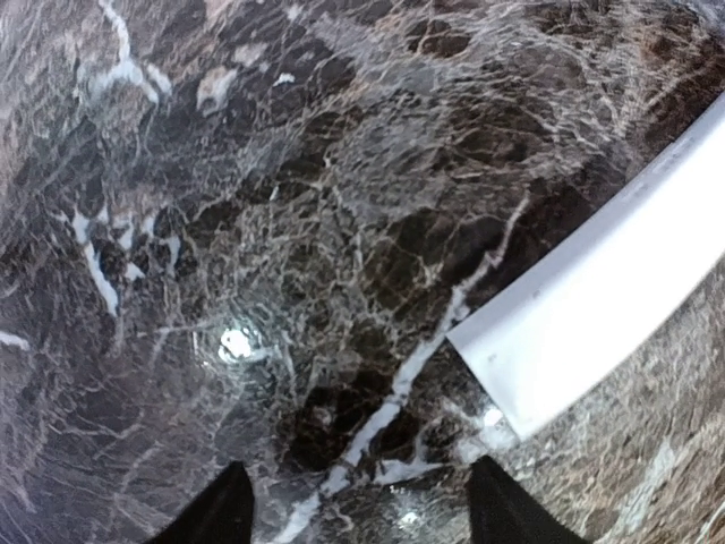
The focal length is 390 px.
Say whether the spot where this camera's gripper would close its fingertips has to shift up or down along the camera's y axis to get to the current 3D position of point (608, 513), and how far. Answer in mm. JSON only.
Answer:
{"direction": "down", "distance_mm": 34}

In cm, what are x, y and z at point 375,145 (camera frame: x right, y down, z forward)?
(0.6, -3.5, 10.4)

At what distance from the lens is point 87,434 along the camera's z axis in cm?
11.6

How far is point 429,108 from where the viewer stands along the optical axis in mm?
102

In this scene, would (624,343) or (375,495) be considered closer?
(624,343)

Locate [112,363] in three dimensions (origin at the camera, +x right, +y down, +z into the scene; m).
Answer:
(-0.082, 0.031, 0.113)

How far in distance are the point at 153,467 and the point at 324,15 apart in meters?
0.162

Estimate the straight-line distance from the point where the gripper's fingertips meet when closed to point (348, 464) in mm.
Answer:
16

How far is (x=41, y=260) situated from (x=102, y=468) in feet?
0.273

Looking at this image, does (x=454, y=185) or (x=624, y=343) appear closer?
(x=624, y=343)

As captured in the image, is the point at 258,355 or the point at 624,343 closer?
the point at 624,343

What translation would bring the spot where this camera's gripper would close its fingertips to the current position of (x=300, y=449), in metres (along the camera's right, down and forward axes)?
(-0.018, -0.001, 0.016)

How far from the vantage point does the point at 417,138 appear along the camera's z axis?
0.103m

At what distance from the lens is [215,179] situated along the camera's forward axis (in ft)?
0.353

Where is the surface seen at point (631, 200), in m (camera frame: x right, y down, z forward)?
(0.069, -0.018, 0.078)

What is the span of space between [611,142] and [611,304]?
5.6 centimetres

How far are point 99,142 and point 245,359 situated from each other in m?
0.091

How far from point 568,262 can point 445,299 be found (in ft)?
0.116

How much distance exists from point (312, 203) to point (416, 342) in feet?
0.157

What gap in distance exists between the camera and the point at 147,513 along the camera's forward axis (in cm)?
11.5

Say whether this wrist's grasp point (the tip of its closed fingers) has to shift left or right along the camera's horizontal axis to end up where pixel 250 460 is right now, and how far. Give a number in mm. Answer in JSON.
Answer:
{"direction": "left", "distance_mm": 35}

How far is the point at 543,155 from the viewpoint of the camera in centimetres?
10.0

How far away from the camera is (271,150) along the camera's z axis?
0.106 m

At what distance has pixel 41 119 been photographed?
4.43 inches

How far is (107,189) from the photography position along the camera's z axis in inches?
4.36
